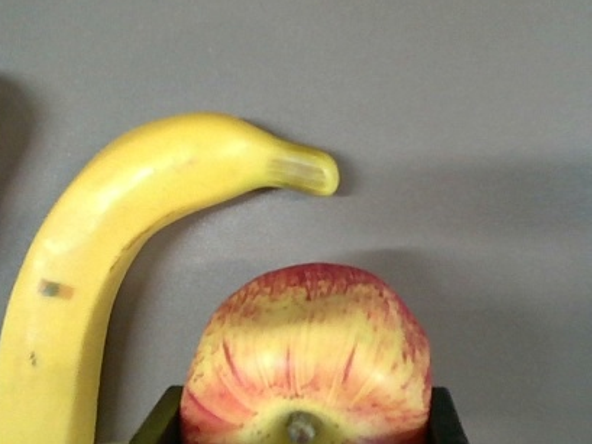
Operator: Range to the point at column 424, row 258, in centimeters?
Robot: Its depth is about 22.8 centimeters.
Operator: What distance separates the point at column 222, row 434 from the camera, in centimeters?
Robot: 13.4 centimeters from the camera.
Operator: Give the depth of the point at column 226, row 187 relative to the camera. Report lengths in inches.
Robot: The point at column 226, row 187 sits about 8.3 inches away.
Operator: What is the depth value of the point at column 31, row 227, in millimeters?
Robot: That's 251 millimeters.
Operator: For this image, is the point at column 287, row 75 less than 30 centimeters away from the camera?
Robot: Yes
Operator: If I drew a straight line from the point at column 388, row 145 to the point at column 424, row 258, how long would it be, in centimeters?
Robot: Straight line: 4.9 centimeters.
